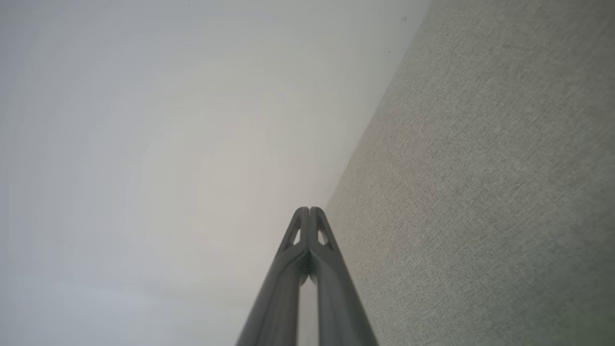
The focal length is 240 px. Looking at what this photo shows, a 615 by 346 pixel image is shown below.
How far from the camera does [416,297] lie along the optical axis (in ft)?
0.61

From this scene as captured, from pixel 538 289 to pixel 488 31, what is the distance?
18.9 cm

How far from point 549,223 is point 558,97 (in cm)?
7.0

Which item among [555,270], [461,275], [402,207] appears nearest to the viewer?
[555,270]

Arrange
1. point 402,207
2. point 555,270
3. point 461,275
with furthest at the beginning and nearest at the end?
point 402,207 > point 461,275 > point 555,270

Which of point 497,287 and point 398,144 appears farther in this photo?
point 398,144

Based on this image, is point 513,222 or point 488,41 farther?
point 488,41

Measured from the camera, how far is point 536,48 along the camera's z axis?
0.460 ft

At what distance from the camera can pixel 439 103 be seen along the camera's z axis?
219 millimetres

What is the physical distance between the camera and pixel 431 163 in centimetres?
20.8

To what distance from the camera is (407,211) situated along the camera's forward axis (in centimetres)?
22.1

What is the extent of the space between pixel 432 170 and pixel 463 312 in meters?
0.11

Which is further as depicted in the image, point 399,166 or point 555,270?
point 399,166

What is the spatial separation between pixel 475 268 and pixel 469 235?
0.02 metres

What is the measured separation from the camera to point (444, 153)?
0.20 meters

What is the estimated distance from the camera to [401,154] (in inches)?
10.09

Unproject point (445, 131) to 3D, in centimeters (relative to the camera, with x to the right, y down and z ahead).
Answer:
(12.0, -3.7, 20.1)

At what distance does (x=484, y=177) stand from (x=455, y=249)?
0.175 ft

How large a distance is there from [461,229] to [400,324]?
0.319ft

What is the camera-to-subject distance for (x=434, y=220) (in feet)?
0.61

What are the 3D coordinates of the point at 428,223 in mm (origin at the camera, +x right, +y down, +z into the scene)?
(101, 40, 192)

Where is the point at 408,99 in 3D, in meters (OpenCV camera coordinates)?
(0.123, -0.089, 0.280)

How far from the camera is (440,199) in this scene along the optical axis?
0.19m
